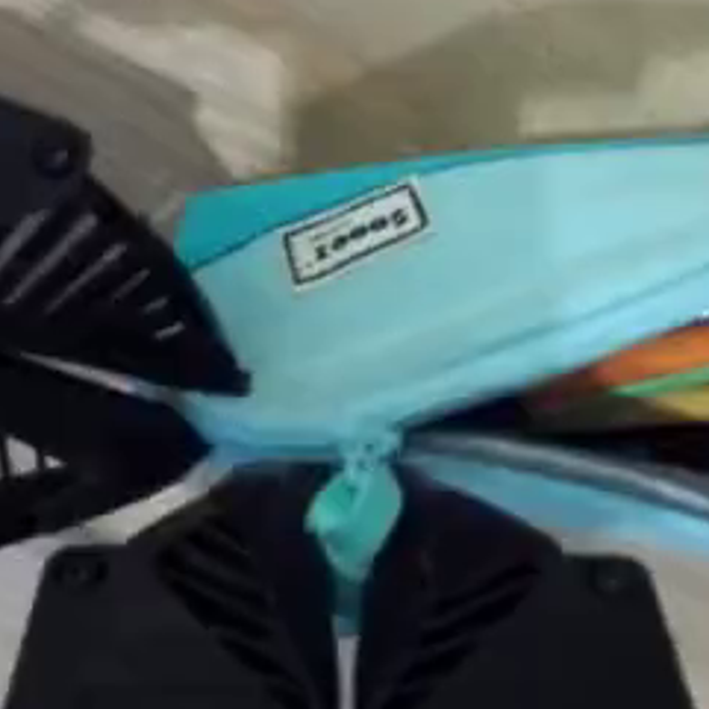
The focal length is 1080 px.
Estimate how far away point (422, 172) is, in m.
0.230
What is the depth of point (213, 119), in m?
0.274
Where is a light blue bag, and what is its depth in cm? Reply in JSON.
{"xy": [422, 283], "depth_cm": 22.0}
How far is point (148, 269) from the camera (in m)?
0.189
